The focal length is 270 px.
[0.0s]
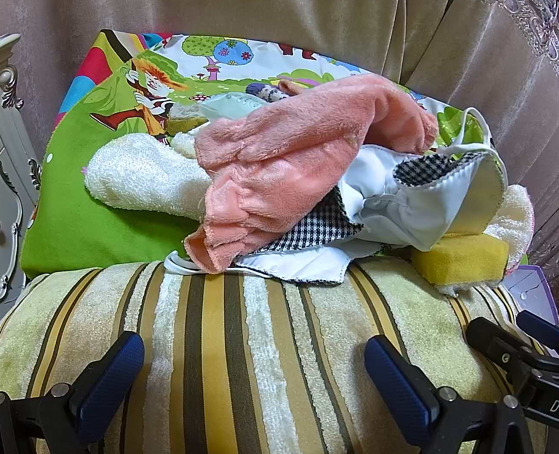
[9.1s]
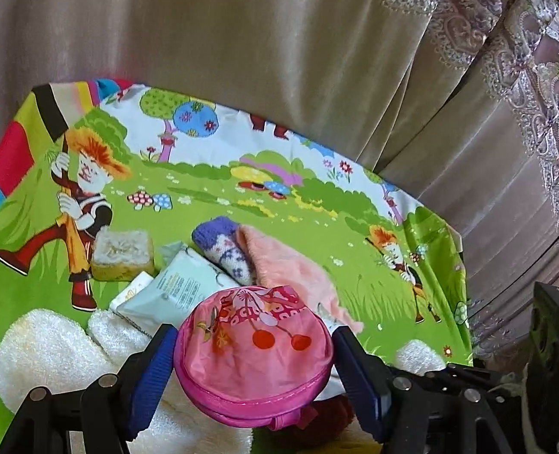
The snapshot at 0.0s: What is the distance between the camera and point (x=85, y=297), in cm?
12.5

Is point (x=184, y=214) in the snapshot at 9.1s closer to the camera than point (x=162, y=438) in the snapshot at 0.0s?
nope

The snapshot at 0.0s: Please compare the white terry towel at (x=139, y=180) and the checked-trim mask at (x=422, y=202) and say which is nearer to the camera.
checked-trim mask

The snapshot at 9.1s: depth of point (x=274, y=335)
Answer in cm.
10.0

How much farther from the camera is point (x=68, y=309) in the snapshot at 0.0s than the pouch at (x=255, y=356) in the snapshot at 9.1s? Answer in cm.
2.3

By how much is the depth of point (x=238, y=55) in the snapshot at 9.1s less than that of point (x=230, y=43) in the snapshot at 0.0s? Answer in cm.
12.1

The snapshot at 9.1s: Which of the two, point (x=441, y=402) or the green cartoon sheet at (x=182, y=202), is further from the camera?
green cartoon sheet at (x=182, y=202)

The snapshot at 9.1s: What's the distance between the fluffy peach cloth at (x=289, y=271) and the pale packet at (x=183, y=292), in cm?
9.6

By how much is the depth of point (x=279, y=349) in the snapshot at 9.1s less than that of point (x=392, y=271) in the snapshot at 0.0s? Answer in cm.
6.2

